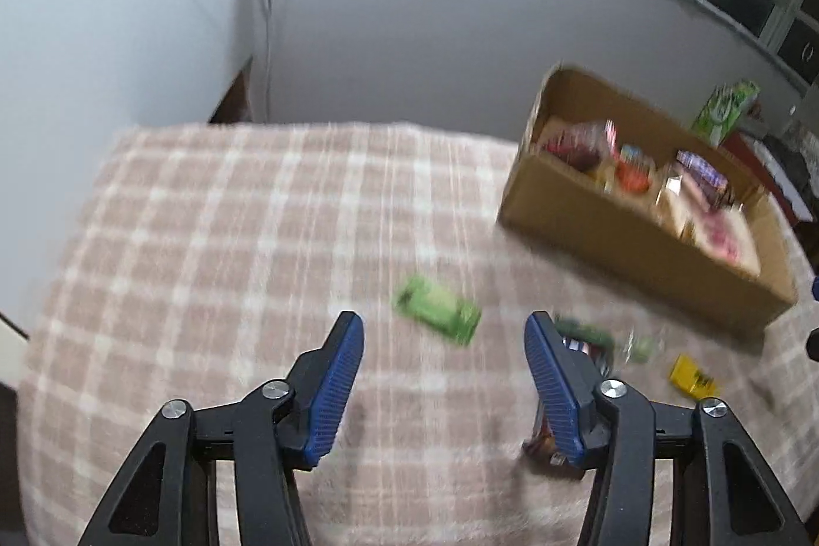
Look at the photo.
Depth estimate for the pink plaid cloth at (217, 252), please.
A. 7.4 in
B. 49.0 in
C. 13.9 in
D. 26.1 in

A. 7.4 in

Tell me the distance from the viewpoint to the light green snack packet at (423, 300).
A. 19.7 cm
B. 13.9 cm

A. 19.7 cm

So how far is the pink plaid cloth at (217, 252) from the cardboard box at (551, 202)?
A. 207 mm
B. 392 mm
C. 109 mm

A. 207 mm

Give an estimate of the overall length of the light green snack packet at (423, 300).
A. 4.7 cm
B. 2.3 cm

A. 4.7 cm

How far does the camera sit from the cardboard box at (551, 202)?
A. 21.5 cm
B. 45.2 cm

A. 21.5 cm

